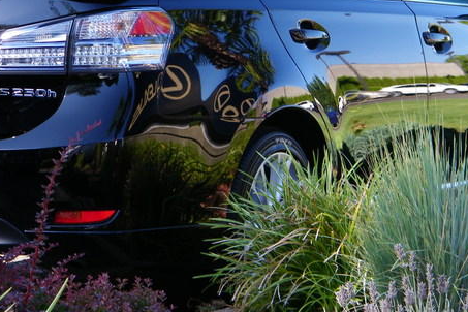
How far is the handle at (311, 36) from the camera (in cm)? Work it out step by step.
Opposite edges: (290, 35), (329, 38)
Actual size ~ 12.6 cm
Size in the image = sqrt((329 - 290)**2 + (38 - 35)**2) = 39 px
Focal length ~ 2020 px
Depth = focal length * actual size / size in the image = 2020 * 12.6 / 39 = 652.6 cm
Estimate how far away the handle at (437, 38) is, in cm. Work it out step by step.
Opposite edges: (423, 38), (451, 38)
Actual size ~ 10.4 cm
Size in the image = 451 - 423 = 28 px
Depth = focal length * actual size / size in the image = 2020 * 10.4 / 28 = 750.3 cm
